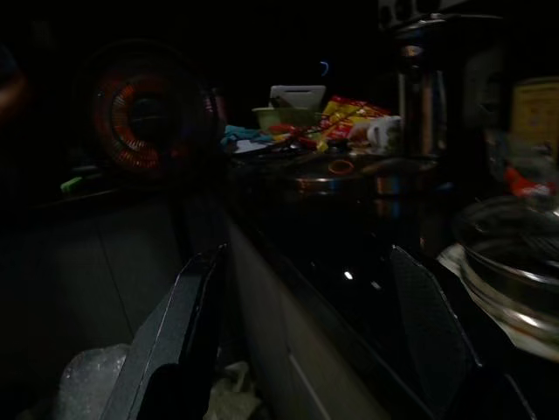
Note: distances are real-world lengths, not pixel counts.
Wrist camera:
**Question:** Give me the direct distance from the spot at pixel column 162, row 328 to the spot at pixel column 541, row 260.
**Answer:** Roughly 0.312 meters in a straight line.

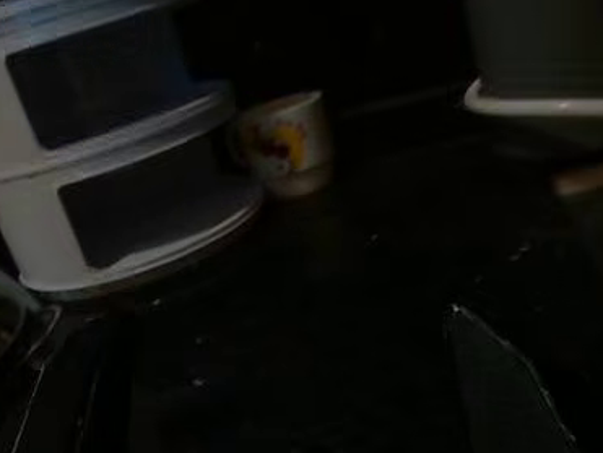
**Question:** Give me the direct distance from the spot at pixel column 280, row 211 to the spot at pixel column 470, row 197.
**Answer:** Roughly 0.163 meters in a straight line.

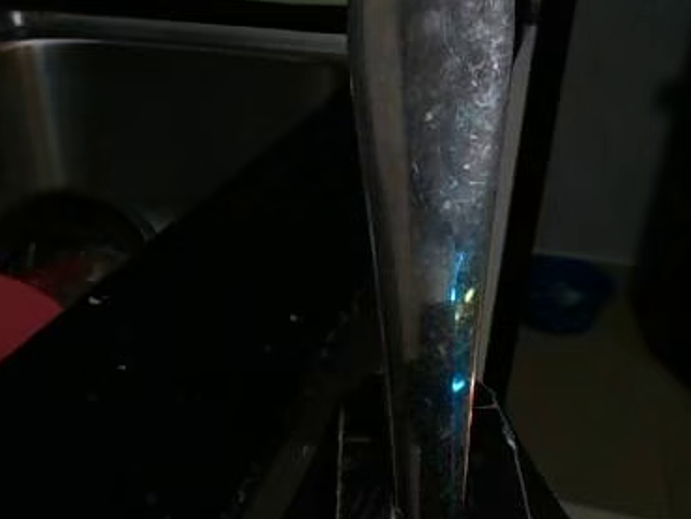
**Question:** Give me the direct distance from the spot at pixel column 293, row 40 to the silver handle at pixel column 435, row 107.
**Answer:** Roughly 0.595 meters in a straight line.

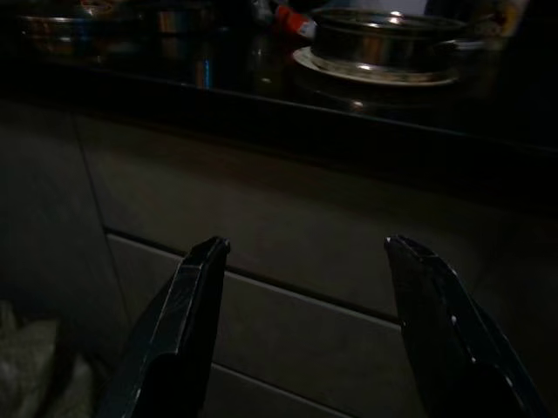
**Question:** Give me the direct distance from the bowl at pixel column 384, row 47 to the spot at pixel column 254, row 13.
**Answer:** Roughly 0.371 meters in a straight line.

